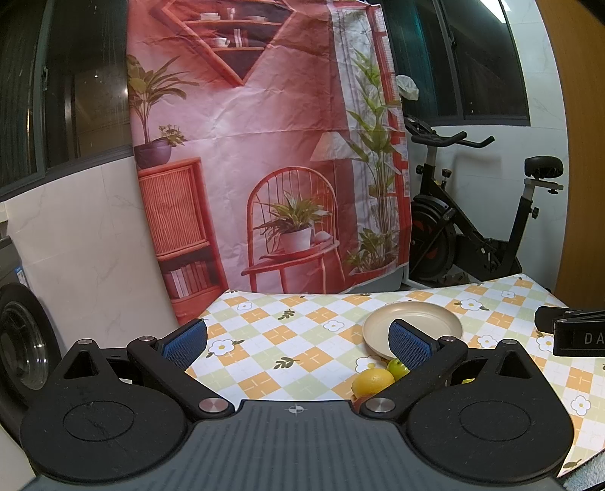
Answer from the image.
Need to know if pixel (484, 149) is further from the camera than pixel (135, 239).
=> yes
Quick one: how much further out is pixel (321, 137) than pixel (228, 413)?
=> 40.2 inches
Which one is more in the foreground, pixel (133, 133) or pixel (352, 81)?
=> pixel (133, 133)
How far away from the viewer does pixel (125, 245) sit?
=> 41.3 inches
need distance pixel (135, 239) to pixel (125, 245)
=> 2.2 inches
